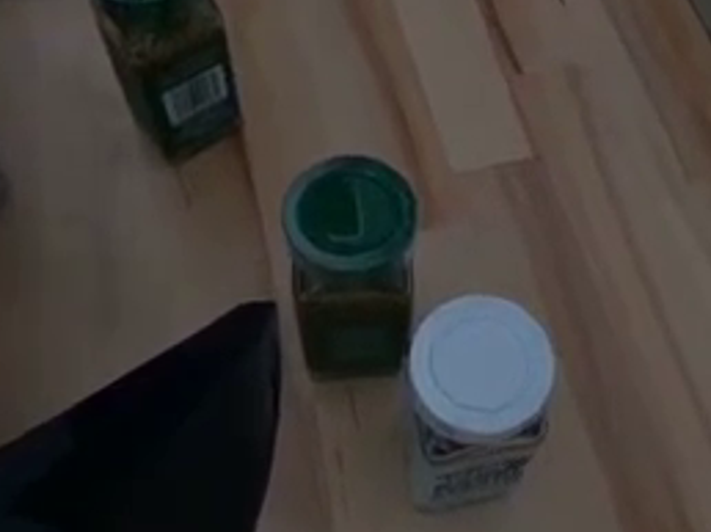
Q1. With the green-topped jar at 161,28 as the goal, is the required motion of the white-topped spice jar at 480,370 to the left or to the right in the image?
A1. Left

Q2. Which direction on screen, down or up, brings the green-topped jar at 161,28 to the white-topped spice jar at 480,370?
A2. Down

Q3. In the robot's view, is the white-topped spice jar at 480,370 narrower than 90 millimeters?
A3. Yes

